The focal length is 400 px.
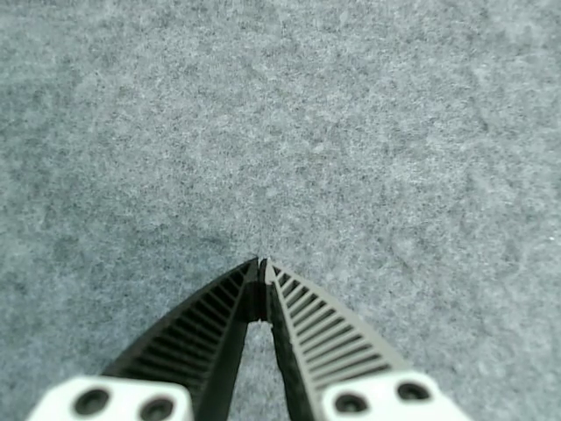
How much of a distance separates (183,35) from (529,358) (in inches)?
7.20

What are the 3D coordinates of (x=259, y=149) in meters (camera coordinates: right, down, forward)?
(-0.006, -0.022, 0.156)

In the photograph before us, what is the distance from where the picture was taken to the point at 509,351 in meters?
0.15

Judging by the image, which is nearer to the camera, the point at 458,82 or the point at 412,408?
the point at 412,408

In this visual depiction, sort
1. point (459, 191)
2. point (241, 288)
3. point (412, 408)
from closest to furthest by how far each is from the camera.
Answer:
1. point (412, 408)
2. point (241, 288)
3. point (459, 191)

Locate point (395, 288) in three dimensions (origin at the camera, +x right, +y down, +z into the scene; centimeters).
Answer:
(4.6, 3.1, 15.1)

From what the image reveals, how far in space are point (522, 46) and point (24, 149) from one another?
0.671 ft

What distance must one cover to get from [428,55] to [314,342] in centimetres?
13.2

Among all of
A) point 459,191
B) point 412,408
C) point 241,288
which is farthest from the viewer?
point 459,191

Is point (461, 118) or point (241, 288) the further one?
point (461, 118)

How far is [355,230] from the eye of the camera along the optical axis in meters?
0.15

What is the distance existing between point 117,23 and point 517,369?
0.20m

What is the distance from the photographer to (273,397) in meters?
0.14

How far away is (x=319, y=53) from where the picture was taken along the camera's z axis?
0.16 meters

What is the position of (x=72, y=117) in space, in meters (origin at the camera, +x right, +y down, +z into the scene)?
(-0.078, -0.034, 0.154)

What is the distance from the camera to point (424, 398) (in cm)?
7.2

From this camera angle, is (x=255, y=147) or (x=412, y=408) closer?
(x=412, y=408)

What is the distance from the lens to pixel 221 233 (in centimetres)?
15.0

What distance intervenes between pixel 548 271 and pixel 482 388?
0.05m

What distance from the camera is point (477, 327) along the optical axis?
150 millimetres

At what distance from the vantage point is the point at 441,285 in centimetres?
15.2

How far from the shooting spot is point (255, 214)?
5.98 inches

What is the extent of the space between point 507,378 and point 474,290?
0.03m
